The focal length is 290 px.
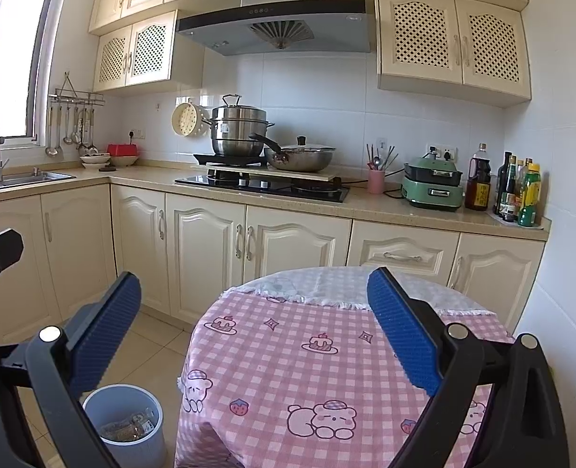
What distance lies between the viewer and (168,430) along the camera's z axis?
2.741 feet

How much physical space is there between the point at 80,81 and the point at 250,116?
4.276 feet

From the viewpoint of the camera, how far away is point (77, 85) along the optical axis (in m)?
1.394

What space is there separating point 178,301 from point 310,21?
145.5 cm

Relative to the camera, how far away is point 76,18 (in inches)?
45.62

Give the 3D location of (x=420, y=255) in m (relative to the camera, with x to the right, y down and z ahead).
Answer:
(0.476, 0.088, 0.972)

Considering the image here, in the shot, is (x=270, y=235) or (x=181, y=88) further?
(x=181, y=88)

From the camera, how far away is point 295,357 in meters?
0.398

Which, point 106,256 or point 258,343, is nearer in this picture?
point 258,343

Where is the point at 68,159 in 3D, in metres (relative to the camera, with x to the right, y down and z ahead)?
(-1.449, -0.449, 1.496)

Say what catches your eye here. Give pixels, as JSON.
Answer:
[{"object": "bin", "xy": [126, 431]}]

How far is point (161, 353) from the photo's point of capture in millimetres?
1245

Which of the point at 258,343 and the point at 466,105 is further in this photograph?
the point at 466,105

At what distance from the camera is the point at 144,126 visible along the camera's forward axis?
1.833 meters

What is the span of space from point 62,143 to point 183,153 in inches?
33.72

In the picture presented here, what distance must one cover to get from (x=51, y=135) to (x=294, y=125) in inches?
60.66

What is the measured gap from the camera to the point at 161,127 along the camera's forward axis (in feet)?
5.883

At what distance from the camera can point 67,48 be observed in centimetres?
120.1
